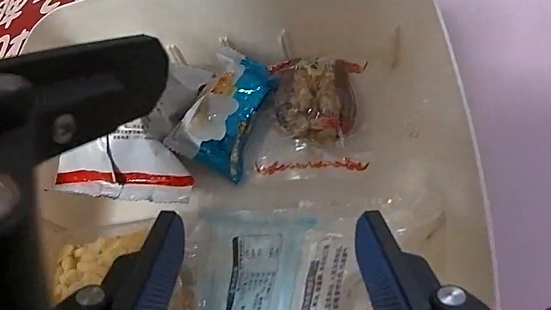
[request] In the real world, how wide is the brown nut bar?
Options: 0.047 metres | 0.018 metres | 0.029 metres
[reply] 0.047 metres
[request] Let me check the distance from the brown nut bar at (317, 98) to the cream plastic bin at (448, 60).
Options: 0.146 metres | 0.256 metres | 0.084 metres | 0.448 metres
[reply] 0.084 metres
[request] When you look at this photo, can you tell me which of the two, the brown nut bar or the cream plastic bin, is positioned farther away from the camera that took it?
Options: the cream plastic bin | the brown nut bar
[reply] the brown nut bar
